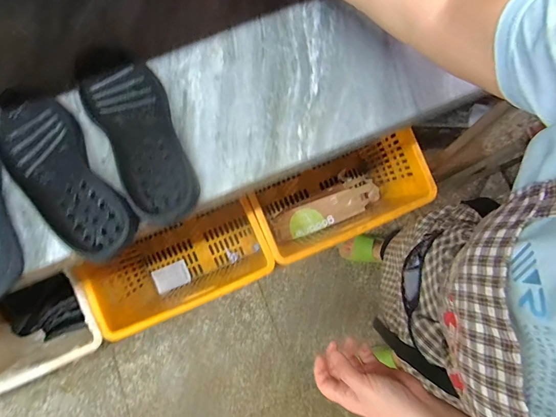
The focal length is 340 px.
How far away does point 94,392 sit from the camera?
4.257 ft

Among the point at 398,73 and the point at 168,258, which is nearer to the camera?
the point at 398,73

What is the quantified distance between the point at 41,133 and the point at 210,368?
109.0 cm

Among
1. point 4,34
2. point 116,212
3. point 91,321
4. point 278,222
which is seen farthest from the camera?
point 278,222

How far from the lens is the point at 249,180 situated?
45.6 cm

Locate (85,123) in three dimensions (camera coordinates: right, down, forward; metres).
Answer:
(-0.266, -0.117, 0.467)

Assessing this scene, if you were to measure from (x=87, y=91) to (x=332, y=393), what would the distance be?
514 mm

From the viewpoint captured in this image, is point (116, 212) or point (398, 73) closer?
point (116, 212)

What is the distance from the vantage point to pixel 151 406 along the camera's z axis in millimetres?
1280

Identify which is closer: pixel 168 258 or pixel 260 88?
pixel 260 88

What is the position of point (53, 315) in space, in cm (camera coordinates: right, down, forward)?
(-75.7, 36.0, 113.7)

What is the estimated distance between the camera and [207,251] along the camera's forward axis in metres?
1.271

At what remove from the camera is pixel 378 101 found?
0.473 m

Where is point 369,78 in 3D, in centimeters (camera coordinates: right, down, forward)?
(13.1, -18.7, 48.4)

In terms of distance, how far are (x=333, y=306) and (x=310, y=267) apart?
0.562 feet

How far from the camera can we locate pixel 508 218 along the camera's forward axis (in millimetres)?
265

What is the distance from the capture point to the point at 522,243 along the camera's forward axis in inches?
9.18

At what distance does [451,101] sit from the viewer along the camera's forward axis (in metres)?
0.464

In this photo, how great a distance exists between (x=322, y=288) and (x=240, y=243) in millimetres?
370

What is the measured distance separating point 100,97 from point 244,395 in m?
1.170

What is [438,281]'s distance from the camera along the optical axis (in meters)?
0.499

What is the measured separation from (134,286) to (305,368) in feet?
2.253

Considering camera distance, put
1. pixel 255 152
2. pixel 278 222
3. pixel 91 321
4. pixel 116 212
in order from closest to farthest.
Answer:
pixel 116 212, pixel 255 152, pixel 91 321, pixel 278 222
